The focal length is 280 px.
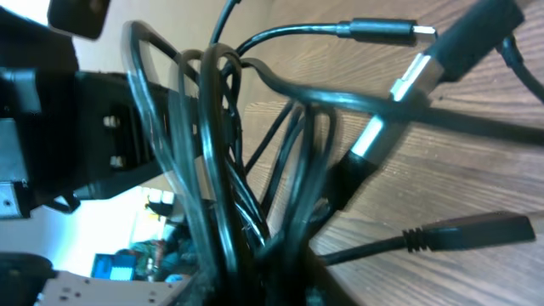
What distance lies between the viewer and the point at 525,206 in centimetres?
22.1

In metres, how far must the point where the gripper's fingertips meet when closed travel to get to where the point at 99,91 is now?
0.108

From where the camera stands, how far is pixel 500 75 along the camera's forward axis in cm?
26.0

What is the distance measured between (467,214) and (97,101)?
0.309 m

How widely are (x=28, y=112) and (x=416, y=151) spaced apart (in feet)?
1.129

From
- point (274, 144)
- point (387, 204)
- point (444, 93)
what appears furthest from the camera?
point (274, 144)

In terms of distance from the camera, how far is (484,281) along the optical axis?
9.26 inches

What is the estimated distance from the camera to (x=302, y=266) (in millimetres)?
74

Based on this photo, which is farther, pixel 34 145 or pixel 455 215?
pixel 455 215

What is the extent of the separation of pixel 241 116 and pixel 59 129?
0.888 metres

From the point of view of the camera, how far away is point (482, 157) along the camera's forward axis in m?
0.257

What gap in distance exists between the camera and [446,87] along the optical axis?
0.306 metres

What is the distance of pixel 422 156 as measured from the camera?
31.5 centimetres

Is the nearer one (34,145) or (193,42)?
(34,145)

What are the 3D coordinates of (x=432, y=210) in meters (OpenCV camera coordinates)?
(0.172, 0.062, 0.290)

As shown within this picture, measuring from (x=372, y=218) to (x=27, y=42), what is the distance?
0.366 m

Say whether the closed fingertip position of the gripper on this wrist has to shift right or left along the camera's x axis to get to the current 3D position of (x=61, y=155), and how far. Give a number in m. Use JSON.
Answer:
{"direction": "left", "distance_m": 0.100}

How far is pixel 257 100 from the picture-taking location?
879mm

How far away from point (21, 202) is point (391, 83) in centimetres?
39.9

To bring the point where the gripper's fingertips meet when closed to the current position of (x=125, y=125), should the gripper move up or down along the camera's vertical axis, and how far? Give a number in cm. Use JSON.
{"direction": "up", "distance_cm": 4.8}

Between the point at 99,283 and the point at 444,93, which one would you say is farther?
the point at 99,283

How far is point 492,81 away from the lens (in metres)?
0.265

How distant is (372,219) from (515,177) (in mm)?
162

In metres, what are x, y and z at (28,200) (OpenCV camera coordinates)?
(-0.105, 0.021, 0.119)

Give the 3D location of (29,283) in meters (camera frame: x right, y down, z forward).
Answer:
(-0.287, 0.158, 0.327)

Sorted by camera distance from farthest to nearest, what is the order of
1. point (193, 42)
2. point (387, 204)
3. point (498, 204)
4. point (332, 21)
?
point (193, 42)
point (332, 21)
point (387, 204)
point (498, 204)

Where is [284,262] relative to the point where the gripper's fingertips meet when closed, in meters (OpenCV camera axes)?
(0.004, -0.005, -0.020)
